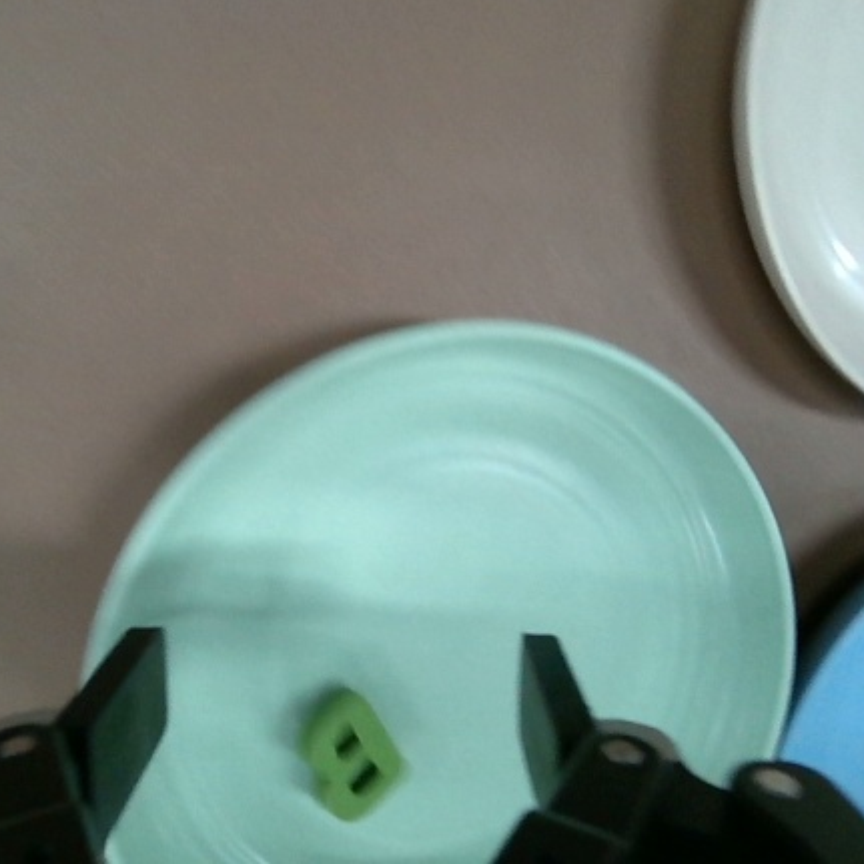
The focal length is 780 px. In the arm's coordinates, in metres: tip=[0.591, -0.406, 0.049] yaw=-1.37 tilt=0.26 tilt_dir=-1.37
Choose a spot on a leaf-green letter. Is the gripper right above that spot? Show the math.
Leaf-green letter: pixel (353, 754)
Spot straight below the gripper: (305, 603)
Error right in the picture ≈ 0.011 m
Error up in the picture ≈ -0.041 m
Picture right, in the arm's axes = (cos(yaw), sin(yaw)) = (cos(-1.37), sin(-1.37)) = (0.199, -0.980)
Picture up, in the arm's axes = (-sin(yaw), cos(yaw)) = (0.980, 0.199)
Move = error right × picture right + error up × picture up = 0.011 × (0.199, -0.980) + (-0.041) × (0.980, 0.199) = (-0.038, -0.019) m
New position = tip + move = (0.591, -0.406) + (-0.038, -0.019) = (0.553, -0.425) m
Distance to move = √((-0.038)² + (-0.019)²) = 0.042 m
Lined up (within 0.02 m)? 0.042 ≥ 0.02, so no
